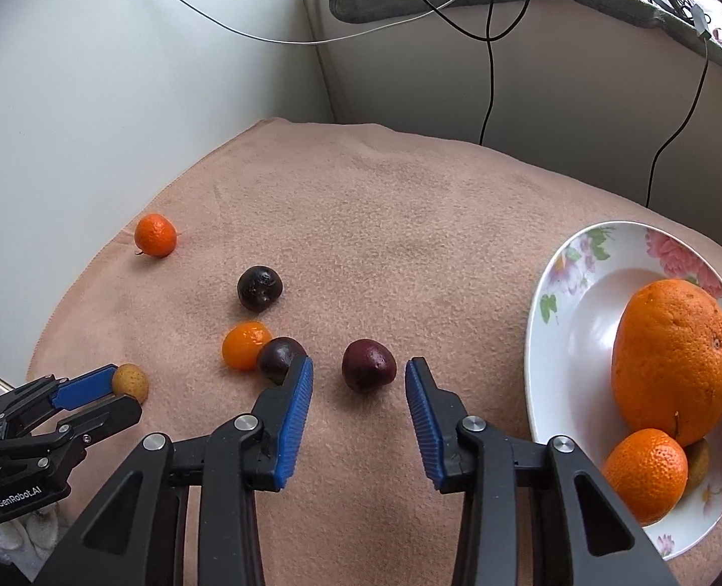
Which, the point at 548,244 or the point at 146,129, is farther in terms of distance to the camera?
the point at 146,129

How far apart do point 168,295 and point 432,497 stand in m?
0.213

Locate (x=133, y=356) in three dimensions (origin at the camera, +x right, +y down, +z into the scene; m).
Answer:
(-0.159, 0.045, 0.170)

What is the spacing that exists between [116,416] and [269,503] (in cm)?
9.2

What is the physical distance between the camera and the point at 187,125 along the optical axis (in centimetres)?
27.6

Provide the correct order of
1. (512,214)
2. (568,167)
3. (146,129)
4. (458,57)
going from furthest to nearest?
(568,167), (458,57), (146,129), (512,214)

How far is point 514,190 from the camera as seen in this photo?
201mm

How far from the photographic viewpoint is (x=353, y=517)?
0.103 m

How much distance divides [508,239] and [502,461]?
147 millimetres

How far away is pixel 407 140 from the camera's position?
262 millimetres

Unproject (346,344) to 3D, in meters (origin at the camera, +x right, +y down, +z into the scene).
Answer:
(-0.007, 0.026, 0.155)

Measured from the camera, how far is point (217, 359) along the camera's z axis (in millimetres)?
160

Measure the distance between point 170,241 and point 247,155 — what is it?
5.49 inches

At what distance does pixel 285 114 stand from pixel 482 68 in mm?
281

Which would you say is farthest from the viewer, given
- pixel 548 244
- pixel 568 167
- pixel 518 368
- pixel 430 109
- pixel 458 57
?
pixel 430 109

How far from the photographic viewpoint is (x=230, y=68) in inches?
11.09

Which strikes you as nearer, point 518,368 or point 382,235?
point 518,368

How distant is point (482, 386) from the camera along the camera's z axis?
0.426 ft

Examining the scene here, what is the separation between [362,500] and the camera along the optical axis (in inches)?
4.23

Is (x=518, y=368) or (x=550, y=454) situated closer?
(x=550, y=454)

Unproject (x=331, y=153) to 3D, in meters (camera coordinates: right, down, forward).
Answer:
(-0.027, -0.130, 0.268)

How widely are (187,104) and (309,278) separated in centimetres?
27.2

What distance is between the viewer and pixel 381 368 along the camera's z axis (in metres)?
0.129
